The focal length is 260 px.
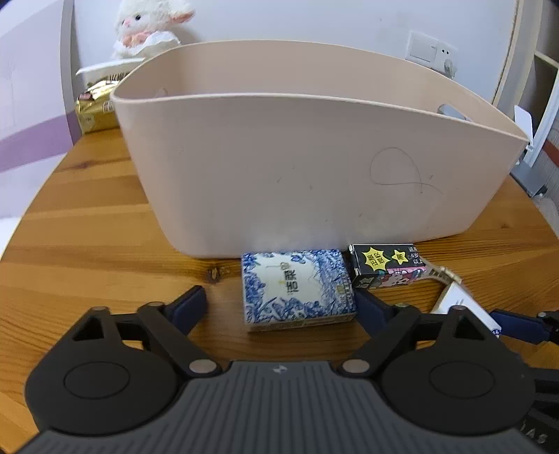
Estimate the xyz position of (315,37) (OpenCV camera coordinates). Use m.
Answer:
(0.077, -0.417, 0.458)

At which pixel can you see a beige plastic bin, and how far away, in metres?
(279,167), 0.110 metres

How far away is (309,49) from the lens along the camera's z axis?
235 millimetres

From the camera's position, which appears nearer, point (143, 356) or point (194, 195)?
point (143, 356)

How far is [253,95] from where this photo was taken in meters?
0.083

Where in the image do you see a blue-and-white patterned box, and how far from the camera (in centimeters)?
(297, 290), 14.4 centimeters

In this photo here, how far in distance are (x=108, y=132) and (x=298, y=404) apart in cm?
42.5

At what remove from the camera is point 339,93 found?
0.275 m

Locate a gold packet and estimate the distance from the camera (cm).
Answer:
(94, 108), 29.2 cm

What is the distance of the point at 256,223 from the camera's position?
0.463 feet

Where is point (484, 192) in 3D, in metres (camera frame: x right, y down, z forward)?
(0.148, -0.026, 0.145)

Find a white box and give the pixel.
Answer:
(469,301)

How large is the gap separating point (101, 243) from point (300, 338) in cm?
17.3

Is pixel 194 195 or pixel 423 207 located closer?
pixel 194 195

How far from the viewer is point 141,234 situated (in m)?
0.190

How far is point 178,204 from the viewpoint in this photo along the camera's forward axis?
0.411 feet

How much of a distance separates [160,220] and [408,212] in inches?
5.92

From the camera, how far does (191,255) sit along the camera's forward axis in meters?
0.167

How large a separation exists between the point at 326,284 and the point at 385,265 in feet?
0.144

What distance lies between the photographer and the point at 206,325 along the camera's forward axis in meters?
0.147

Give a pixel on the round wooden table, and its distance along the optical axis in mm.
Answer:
(87, 227), 191 mm

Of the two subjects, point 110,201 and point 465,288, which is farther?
point 110,201

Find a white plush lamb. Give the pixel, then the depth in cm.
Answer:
(150, 27), 31.1 cm
